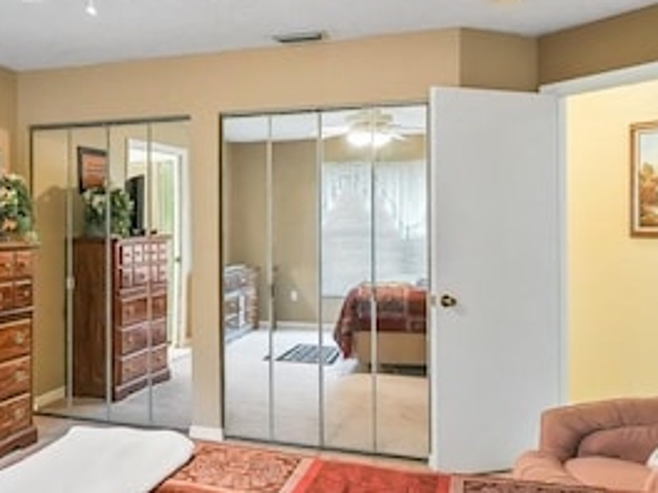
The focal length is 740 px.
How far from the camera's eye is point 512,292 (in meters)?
4.56

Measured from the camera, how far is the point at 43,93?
16.3 ft

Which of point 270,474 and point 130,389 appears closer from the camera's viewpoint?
point 270,474

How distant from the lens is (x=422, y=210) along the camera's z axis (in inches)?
185

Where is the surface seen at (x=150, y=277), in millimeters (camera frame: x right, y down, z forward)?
(-1314, 230, 5299)

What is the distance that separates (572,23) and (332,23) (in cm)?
132

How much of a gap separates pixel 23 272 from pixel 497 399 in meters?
2.83

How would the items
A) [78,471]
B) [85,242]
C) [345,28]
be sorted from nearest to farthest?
[78,471], [345,28], [85,242]

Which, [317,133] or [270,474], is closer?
[270,474]

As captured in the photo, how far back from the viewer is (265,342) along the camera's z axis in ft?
16.3

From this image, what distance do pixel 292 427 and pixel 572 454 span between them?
5.87 feet

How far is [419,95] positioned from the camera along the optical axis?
4.56 metres

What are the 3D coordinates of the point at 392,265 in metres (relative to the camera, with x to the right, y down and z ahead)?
(0.34, 0.11, 4.75)

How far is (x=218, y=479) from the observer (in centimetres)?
229

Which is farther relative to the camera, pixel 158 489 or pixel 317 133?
pixel 317 133

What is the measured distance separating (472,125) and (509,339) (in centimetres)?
122

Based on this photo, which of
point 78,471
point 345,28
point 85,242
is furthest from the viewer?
point 85,242

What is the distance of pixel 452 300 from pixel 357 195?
859 mm

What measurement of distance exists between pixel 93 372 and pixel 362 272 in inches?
83.1

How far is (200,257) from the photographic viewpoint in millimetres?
4777

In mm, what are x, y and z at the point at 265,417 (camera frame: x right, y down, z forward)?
(-447, 1128, 4953)

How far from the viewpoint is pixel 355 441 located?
15.7 feet

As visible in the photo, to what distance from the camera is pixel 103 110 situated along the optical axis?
4.89 m
